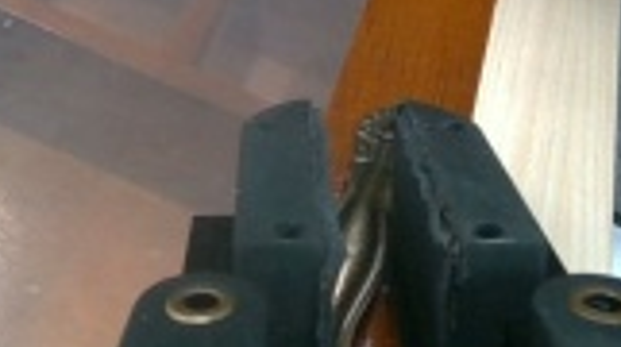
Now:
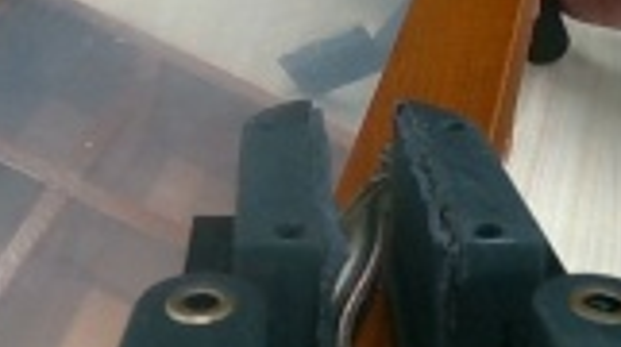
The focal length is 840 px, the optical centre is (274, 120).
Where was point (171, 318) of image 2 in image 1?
on the gripper
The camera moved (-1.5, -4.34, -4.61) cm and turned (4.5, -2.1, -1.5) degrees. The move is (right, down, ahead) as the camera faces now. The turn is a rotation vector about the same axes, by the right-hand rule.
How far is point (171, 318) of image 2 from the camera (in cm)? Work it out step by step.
In image 1: it moves with the camera, so can't triangulate
Depth by eye ~ 7.1 cm
